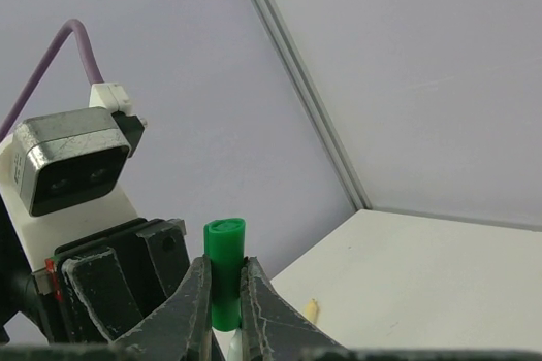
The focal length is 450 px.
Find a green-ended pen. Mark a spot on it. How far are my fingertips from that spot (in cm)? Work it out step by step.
Where the fingertips would meet: pixel (227, 265), depth ≈ 15.0 cm
Green-ended pen: pixel (223, 231), depth ≈ 13.6 cm
Ahead = object depth − fingertip depth = 13.6 − 15.0 = -1.4 cm
Right of the fingertips ≈ -0.1 cm
Down from the fingertips ≈ -1.2 cm
Total distance = √(ahead² + right² + down²) = √((-1.4)² + (-0.1)² + (-1.2)²) = 1.8 cm
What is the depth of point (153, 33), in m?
0.802
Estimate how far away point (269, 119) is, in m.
0.910
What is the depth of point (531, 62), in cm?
53.5
